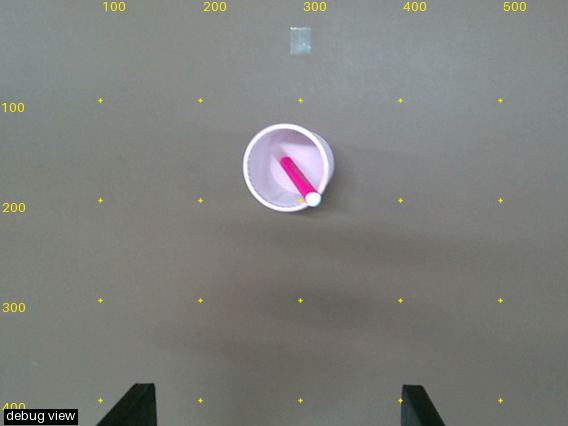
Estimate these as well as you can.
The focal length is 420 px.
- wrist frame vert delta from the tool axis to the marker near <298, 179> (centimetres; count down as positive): -10
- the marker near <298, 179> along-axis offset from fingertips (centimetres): 29
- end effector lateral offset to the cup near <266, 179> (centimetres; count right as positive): -4
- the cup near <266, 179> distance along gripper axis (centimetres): 34
